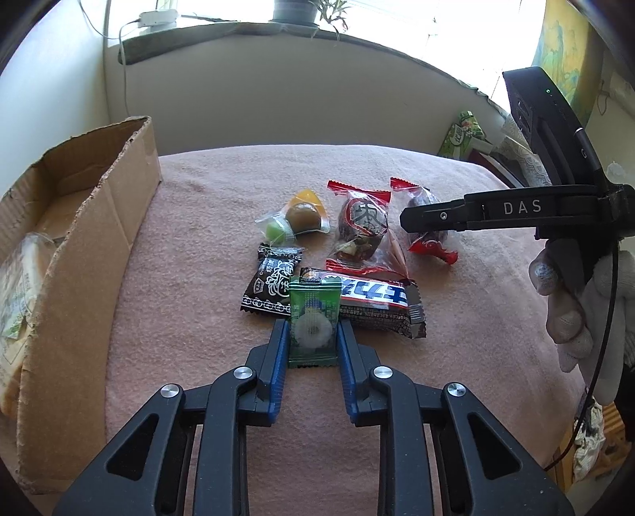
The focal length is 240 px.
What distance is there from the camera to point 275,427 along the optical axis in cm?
9.1

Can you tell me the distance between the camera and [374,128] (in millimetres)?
701

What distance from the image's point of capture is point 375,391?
0.073 meters

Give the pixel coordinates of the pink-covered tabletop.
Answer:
(199, 238)

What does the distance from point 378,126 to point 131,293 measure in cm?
81.8

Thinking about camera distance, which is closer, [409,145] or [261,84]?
[261,84]

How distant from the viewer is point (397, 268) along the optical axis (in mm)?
151

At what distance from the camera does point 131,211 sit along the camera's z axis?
12.9 centimetres

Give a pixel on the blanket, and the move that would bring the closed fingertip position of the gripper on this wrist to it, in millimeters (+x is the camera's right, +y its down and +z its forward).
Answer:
(199, 318), offset (-62, -5, -10)

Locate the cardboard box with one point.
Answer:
[91,238]

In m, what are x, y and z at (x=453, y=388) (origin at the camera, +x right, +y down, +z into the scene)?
(0.048, 0.042, 0.064)

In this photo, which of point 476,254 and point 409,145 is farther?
point 409,145

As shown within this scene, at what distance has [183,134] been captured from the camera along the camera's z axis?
526mm

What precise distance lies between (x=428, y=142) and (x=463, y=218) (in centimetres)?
88.7

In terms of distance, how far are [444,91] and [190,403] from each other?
3.343 ft

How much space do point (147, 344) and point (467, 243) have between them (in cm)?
26.6

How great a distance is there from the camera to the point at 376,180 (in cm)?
24.5

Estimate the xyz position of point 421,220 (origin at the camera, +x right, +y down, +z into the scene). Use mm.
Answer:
(75, -30, 156)

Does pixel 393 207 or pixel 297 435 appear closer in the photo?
pixel 297 435

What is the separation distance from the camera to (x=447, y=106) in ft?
2.231

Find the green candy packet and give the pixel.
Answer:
[314,324]
